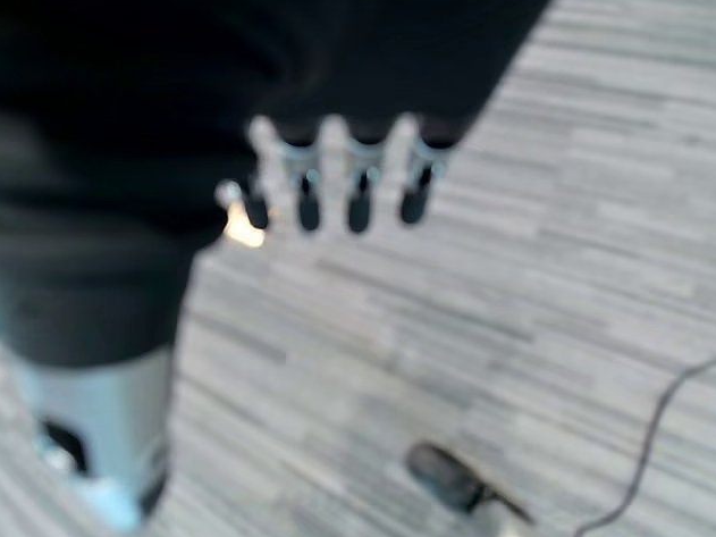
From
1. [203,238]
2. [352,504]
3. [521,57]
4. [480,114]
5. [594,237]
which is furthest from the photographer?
[521,57]

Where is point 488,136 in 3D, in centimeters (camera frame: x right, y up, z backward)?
(26.6, 26.8, -76.4)

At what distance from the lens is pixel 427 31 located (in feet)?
0.236

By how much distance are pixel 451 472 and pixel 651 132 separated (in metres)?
0.698

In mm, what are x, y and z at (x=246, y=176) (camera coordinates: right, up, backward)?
(-24, 20, -78)

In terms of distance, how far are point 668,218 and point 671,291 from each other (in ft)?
0.421

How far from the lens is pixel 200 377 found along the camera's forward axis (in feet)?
2.310

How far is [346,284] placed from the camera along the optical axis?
27.85 inches

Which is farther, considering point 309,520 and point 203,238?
point 309,520

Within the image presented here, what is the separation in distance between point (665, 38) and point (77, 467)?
1.095 m

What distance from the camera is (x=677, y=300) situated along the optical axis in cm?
57.1

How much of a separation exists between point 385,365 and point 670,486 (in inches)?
16.64

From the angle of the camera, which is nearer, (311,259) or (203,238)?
(203,238)

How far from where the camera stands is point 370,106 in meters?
0.087

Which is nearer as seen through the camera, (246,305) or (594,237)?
(594,237)

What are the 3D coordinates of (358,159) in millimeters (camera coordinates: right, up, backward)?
(0, 43, -146)

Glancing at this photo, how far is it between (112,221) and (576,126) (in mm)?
852

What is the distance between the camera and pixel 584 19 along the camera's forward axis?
823 mm

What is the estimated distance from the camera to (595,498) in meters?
0.500

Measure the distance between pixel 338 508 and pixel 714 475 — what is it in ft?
1.747

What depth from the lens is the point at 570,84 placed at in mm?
767

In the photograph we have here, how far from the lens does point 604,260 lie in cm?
61.8

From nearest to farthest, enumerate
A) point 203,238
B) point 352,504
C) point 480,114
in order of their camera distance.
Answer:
point 203,238
point 480,114
point 352,504
